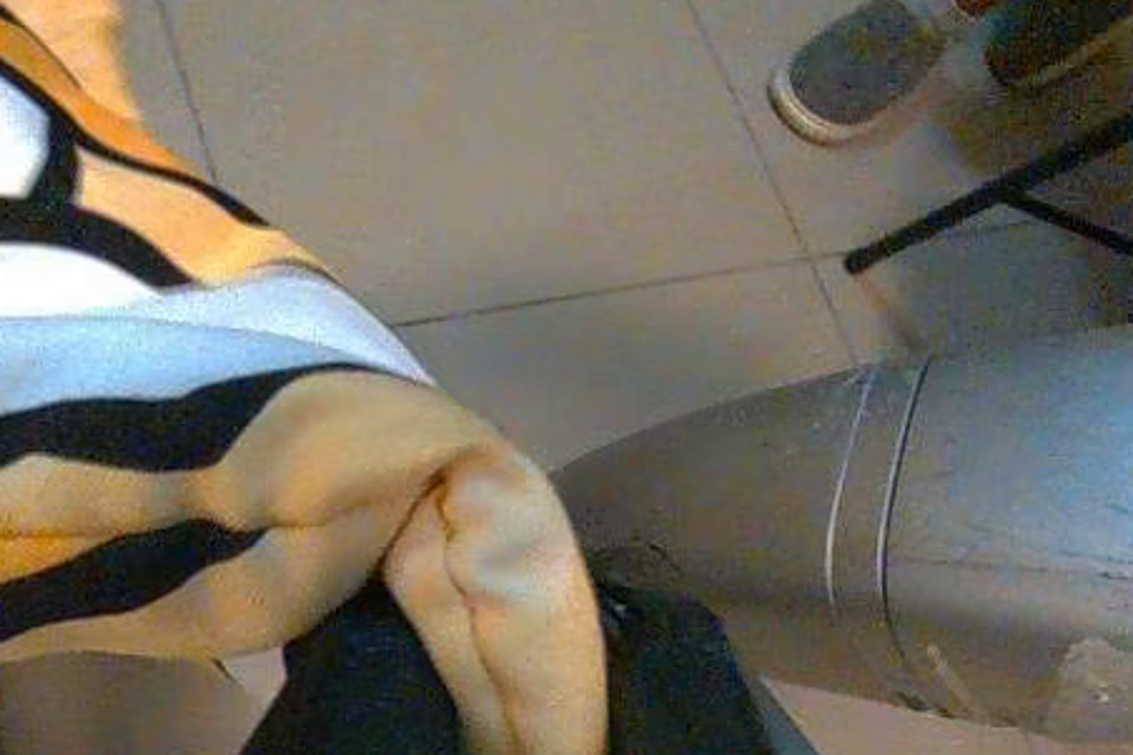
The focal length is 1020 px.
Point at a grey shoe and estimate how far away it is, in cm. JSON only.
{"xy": [871, 56], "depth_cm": 104.2}
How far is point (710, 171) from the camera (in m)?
0.947
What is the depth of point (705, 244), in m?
0.922
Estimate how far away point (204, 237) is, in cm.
12.6
